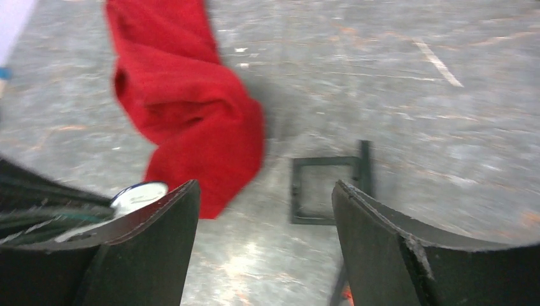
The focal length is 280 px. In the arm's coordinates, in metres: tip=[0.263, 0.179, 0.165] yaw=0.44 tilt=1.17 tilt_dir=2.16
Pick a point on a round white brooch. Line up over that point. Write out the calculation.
Round white brooch: at (139, 193)
Where the gripper would land: (314, 205)
Offset right in the image: about -0.103 m
Offset up in the image: about 0.001 m
Image right, in the arm's axes = (cos(yaw), sin(yaw)) = (cos(0.44), sin(0.44)) = (0.905, 0.426)
Image up, in the arm's axes = (-sin(yaw), cos(yaw)) = (-0.426, 0.905)
Move = offset right * image right + offset up * image up = -0.103 * (0.905, 0.426) + 0.001 * (-0.426, 0.905) = (-0.094, -0.043) m
Target = tip + move = (0.263, 0.179) + (-0.094, -0.043) = (0.169, 0.136) m
Distance to move = sqrt((-0.094)^2 + (-0.043)^2) = 0.103 m
Lined up before moving (within 0.02 m)? 0.103 >= 0.02, so no
